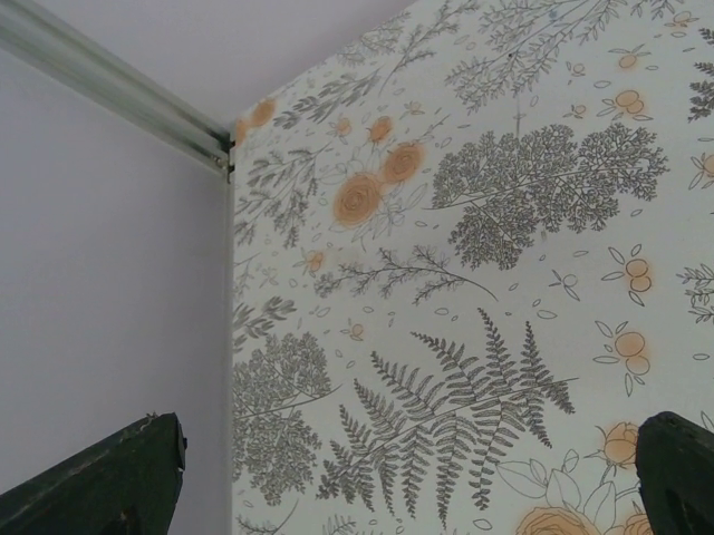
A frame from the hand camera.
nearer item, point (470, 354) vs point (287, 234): Point (470, 354)
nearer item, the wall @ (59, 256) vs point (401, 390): Point (401, 390)
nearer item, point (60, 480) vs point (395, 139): Point (60, 480)
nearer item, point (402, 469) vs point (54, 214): Point (402, 469)
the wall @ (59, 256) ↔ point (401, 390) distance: 251 mm
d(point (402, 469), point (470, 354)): 72 mm
